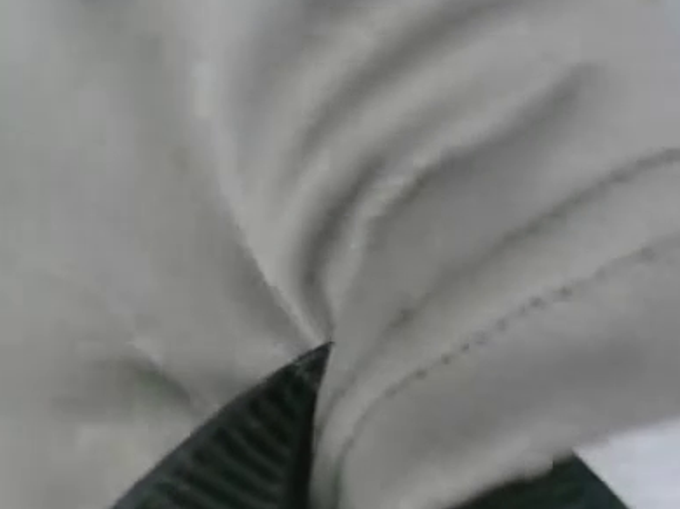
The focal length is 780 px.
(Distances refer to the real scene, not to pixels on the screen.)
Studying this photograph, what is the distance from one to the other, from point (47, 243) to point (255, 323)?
0.040m

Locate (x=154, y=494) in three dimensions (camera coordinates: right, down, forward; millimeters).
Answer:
(-21, 28, 95)

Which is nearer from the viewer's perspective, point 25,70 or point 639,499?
point 25,70

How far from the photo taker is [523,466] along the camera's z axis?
10.1 centimetres

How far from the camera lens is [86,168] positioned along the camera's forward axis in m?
0.144

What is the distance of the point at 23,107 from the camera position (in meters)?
0.142

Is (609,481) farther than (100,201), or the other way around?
(609,481)

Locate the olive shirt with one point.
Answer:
(380, 126)

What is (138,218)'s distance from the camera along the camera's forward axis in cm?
14.6

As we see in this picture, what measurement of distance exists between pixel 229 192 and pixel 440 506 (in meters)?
0.065

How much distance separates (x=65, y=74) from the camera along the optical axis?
0.455ft

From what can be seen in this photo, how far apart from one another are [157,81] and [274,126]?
0.022 metres

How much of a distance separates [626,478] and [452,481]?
3.89 inches

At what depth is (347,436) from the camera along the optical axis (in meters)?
0.111

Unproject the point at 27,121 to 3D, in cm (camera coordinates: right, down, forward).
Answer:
(-5.3, -2.3, 14.3)

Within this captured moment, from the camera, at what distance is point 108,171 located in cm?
14.4

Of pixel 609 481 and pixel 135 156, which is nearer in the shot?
pixel 135 156

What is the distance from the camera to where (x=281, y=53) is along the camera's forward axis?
125 mm
